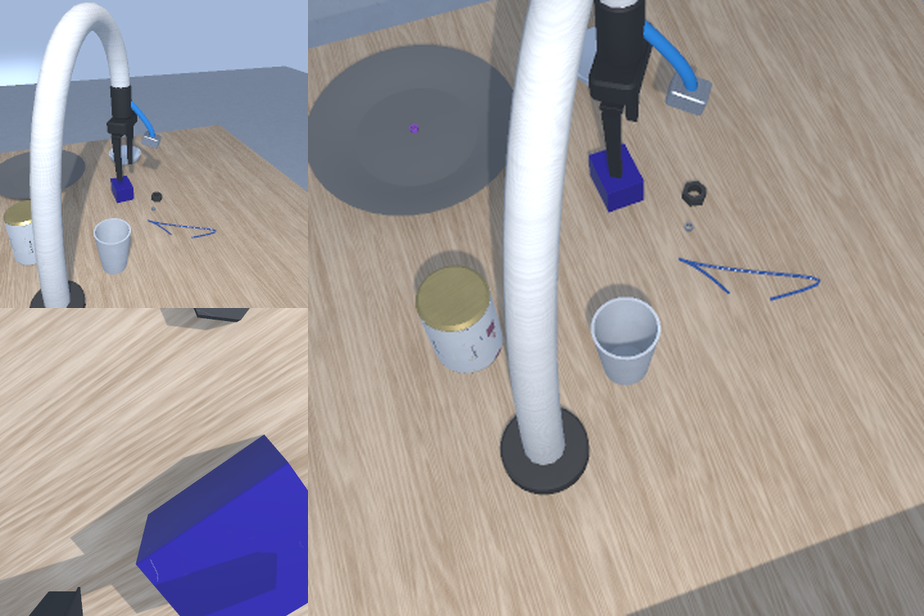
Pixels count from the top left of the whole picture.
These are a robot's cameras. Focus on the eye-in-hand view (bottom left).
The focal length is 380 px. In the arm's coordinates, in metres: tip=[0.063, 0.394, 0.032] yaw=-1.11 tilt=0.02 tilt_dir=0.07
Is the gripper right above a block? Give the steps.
Block: pixel (243, 541)
Where the gripper would land: (224, 545)
Offset right in the picture ≈ 0.006 m
Offset up in the picture ≈ 0.001 m
Picture right, in the arm's axes = (cos(yaw), sin(yaw)) = (cos(-1.11), sin(-1.11)) = (0.445, -0.896)
Picture up, in the arm's axes = (-sin(yaw), cos(yaw)) = (0.896, 0.445)
Move = offset right × picture right + offset up × picture up = 0.006 × (0.445, -0.896) + 0.001 × (0.896, 0.445) = (0.004, -0.005) m
New position = tip + move = (0.063, 0.394) + (0.004, -0.005) = (0.067, 0.389) m
Distance to move = √(0.004² + (-0.005)²) = 0.006 m
Lined up (within 0.02 m)? 0.006 < 0.02, so yes
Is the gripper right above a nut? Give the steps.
Nut: pixel (224, 310)
Where the gripper would land: (224, 545)
Offset right in the picture ≈ 0.001 m
Offset up in the picture ≈ 0.074 m
Picture right, in the arm's axes = (cos(yaw), sin(yaw)) = (cos(-1.11), sin(-1.11)) = (0.445, -0.896)
Picture up, in the arm's axes = (-sin(yaw), cos(yaw)) = (0.896, 0.445)
Move = offset right × picture right + offset up × picture up = 0.001 × (0.445, -0.896) + 0.074 × (0.896, 0.445) = (0.067, 0.032) m
New position = tip + move = (0.063, 0.394) + (0.067, 0.032) = (0.130, 0.426) m
Distance to move = √(0.067² + 0.032²) = 0.074 m
Lined up (within 0.02 m)? 0.074 ≥ 0.02, so no
